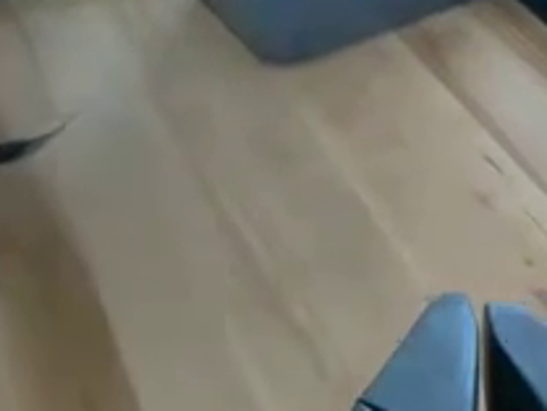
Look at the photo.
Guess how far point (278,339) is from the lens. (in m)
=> 0.383 m
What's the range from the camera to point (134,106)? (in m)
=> 0.514 m
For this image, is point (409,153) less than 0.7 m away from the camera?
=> yes
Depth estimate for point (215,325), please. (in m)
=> 0.392 m
